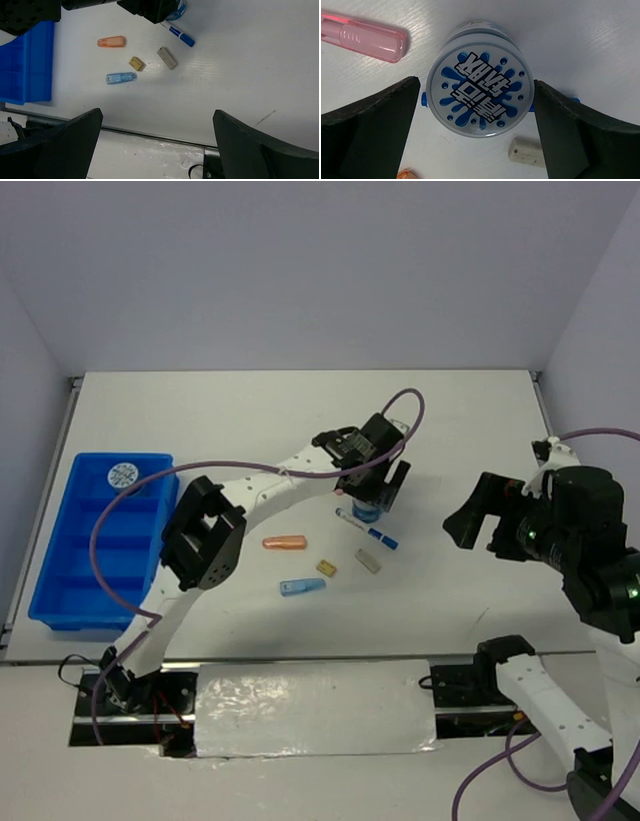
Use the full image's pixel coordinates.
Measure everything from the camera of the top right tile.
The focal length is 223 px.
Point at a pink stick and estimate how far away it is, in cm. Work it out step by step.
Location: (355, 34)
Opposite edges: (349, 50), (358, 17)
Size in the image = sqrt((358 - 349)^2 + (50 - 17)^2) = 34 px
Actual size ≈ 2.8 cm
Distance from the camera = focal length * actual size / size in the image = 223 * 2.8 / 34 = 18.4 cm
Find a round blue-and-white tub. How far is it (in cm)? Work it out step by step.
Location: (479, 87)
Opposite edges: (438, 57), (528, 110)
Size in the image = sqrt((528 - 438)^2 + (110 - 57)^2) = 104 px
Actual size ≈ 6.2 cm
Distance from the camera = focal length * actual size / size in the image = 223 * 6.2 / 104 = 13.3 cm
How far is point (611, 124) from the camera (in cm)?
7.4
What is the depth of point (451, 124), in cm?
13.5
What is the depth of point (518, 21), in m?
0.185
